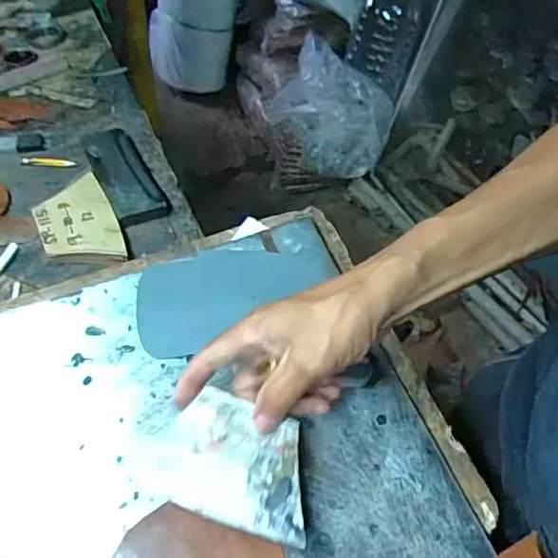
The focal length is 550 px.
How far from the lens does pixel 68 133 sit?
66.9 centimetres

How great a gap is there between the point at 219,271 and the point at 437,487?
0.248m

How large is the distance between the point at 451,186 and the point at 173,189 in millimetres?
1384

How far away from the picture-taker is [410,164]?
1803 millimetres

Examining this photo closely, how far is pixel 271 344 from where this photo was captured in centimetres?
35.5

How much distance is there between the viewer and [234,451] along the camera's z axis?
1.196 ft

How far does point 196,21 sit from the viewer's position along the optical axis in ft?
6.443

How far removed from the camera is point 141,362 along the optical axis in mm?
449

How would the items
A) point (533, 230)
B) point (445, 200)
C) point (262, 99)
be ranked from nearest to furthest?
point (533, 230) < point (445, 200) < point (262, 99)

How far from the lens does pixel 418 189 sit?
1.815 metres

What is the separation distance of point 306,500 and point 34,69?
0.677 m

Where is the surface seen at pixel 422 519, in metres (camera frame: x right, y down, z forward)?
(0.099, 0.166, 0.382)

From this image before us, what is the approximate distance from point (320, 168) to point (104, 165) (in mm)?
1142

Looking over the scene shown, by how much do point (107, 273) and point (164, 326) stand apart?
8.1 centimetres

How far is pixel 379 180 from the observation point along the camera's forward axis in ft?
5.958

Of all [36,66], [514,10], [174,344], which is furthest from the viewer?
[514,10]

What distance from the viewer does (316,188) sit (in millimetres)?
1806

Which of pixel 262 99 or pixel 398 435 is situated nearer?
pixel 398 435

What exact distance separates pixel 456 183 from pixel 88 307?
1.541m

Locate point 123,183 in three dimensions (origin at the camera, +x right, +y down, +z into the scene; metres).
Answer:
(-0.167, -0.103, 0.596)

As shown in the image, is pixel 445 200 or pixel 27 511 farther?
pixel 445 200

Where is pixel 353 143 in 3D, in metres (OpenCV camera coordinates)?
(0.224, -0.407, 1.669)
